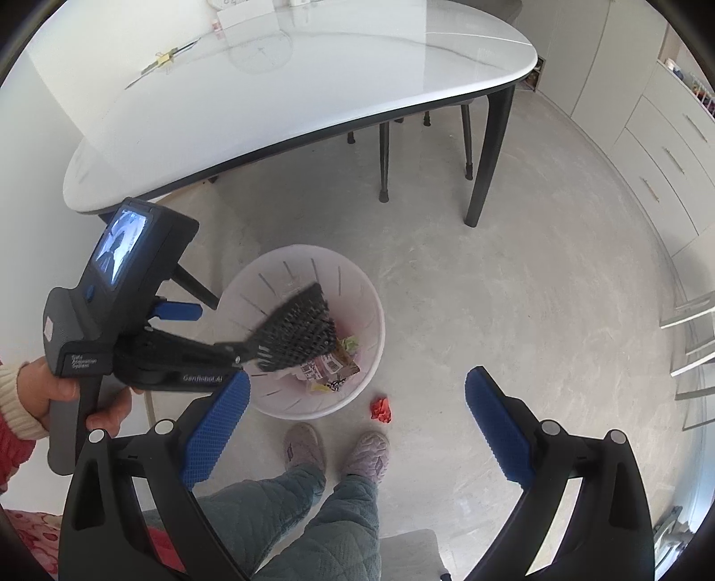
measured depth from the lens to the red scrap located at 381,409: 74.4 cm
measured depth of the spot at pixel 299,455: 68.9 cm
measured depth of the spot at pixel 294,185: 113.6 cm
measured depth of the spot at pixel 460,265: 92.1 cm
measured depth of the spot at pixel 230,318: 39.8 cm
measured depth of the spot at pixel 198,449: 6.4 cm
